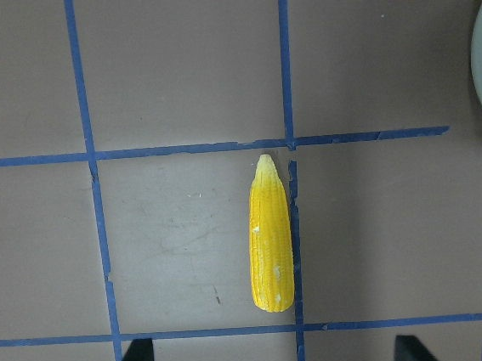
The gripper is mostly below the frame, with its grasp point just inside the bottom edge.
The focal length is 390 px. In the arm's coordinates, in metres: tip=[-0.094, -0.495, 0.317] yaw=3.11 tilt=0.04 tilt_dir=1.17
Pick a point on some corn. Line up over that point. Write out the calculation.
Corn: pixel (270, 252)
Going straight down, the gripper lands at: (256, 220)
Gap right in the image ≈ 0.015 m
Gap up in the image ≈ -0.038 m
Image right, in the arm's axes = (cos(yaw), sin(yaw)) = (cos(3.11), sin(3.11)) = (-1.000, 0.032)
Image up, in the arm's axes = (-sin(yaw), cos(yaw)) = (-0.032, -1.000)
Move = gap right · image right + gap up · image up = 0.015 · (-1.000, 0.032) + (-0.038) · (-0.032, -1.000) = (-0.014, 0.038) m
Goal = tip + move = (-0.094, -0.495) + (-0.014, 0.038) = (-0.108, -0.457) m
Length of the move = √((-0.014)² + 0.038²) = 0.040 m
Lined up before moving (within 0.02 m)? 0.040 ≥ 0.02, so no
